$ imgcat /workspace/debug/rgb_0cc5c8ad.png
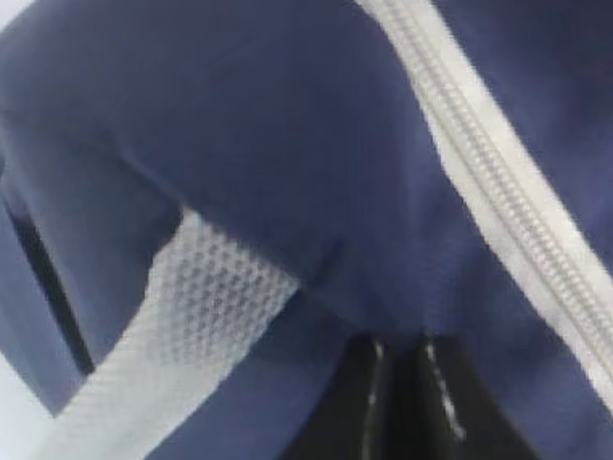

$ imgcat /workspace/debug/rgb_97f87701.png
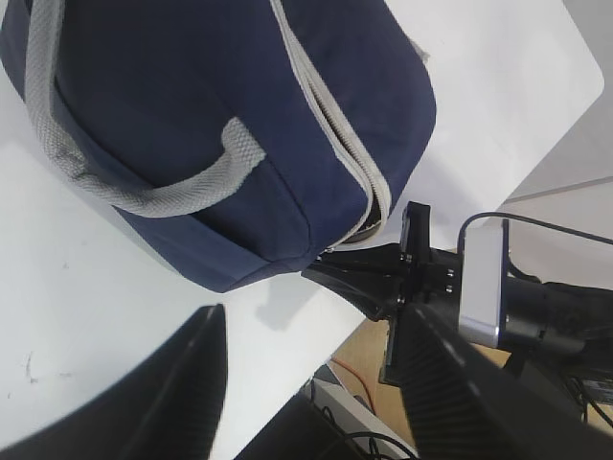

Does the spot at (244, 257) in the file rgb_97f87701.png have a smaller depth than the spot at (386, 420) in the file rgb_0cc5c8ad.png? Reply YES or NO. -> NO
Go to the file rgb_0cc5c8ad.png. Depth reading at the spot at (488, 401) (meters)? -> Approx. 0.095 m
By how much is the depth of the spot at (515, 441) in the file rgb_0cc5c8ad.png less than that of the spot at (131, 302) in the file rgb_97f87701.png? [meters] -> 0.287 m
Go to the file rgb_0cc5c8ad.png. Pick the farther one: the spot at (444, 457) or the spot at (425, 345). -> The spot at (425, 345)
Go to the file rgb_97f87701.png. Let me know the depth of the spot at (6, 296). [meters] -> Approx. 0.339 m
